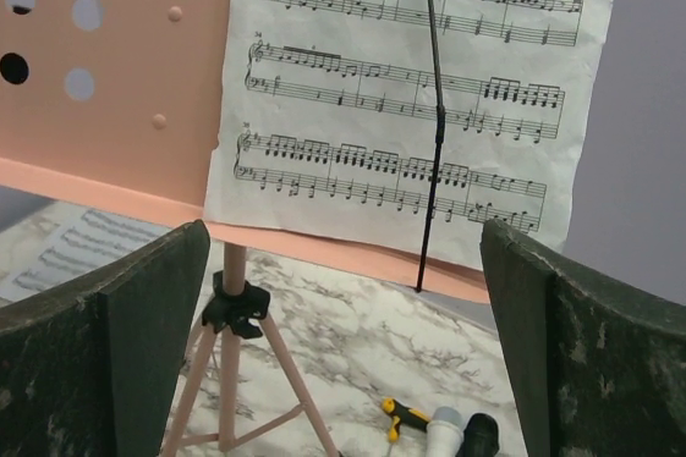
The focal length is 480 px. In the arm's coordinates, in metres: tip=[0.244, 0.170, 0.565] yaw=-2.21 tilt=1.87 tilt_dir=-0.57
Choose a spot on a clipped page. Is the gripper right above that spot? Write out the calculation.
Clipped page: pixel (418, 54)
Spot straight below the gripper: below the picture
Error right in the picture ≈ 0.036 m
Error up in the picture ≈ 0.150 m
Picture right, in the arm's axes = (cos(yaw), sin(yaw)) = (cos(-2.21), sin(-2.21)) = (-0.597, -0.803)
Picture up, in the arm's axes = (-sin(yaw), cos(yaw)) = (0.803, -0.597)
Move = error right × picture right + error up × picture up = 0.036 × (-0.597, -0.803) + 0.150 × (0.803, -0.597) = (0.099, -0.118) m
Goal = tip + move = (0.244, 0.170) + (0.099, -0.118) = (0.343, 0.052) m
Length of the move = √(0.099² + (-0.118)²) = 0.154 m
Lined up (within 0.02 m)? 0.154 ≥ 0.02, so no
